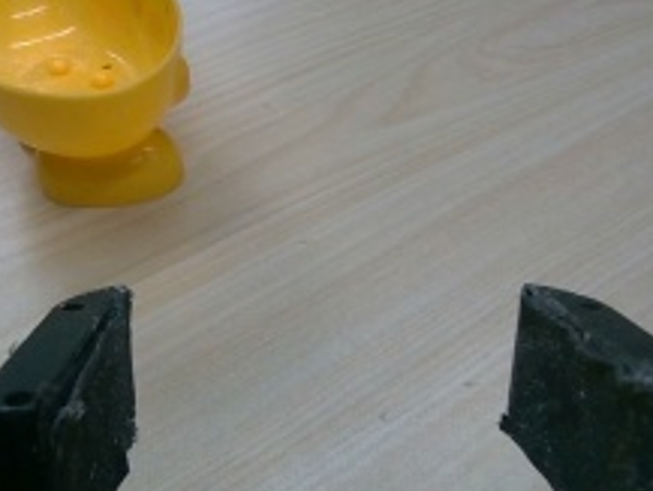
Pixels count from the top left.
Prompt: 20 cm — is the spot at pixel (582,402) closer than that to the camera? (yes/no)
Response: yes

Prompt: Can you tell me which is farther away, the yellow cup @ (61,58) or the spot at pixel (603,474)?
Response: the yellow cup @ (61,58)

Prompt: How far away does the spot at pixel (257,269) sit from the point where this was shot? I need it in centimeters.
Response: 20.3 cm

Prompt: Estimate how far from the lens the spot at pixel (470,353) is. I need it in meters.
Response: 0.184 m

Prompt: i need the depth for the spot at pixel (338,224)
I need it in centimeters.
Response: 22.0 cm

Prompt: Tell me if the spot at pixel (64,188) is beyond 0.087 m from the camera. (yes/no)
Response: yes

